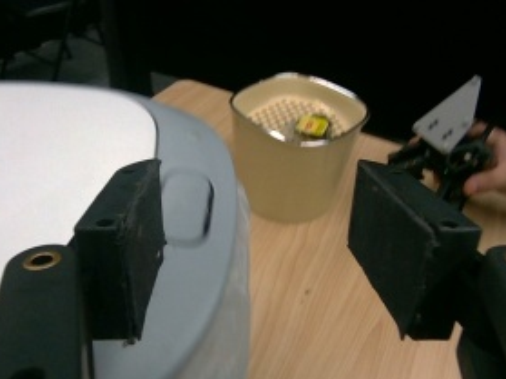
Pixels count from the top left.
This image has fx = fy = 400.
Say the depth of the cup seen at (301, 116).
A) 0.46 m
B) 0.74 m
A
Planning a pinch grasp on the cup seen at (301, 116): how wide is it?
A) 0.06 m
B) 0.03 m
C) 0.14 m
C
